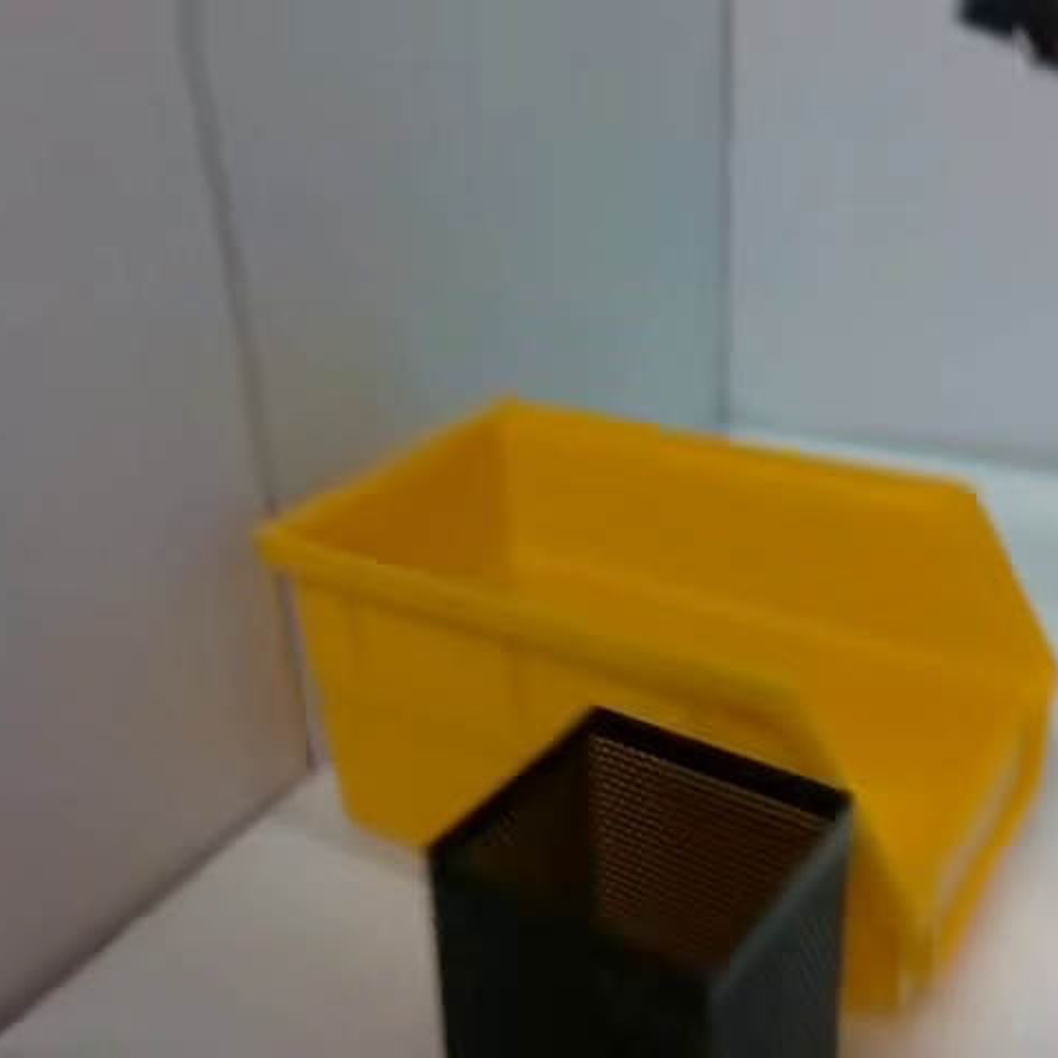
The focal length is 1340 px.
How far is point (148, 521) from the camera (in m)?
0.41
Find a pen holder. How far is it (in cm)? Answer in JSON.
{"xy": [651, 913], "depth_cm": 35.0}
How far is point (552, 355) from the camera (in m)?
0.61
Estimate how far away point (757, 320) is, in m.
0.78
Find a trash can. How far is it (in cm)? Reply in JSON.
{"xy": [695, 629], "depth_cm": 49.5}
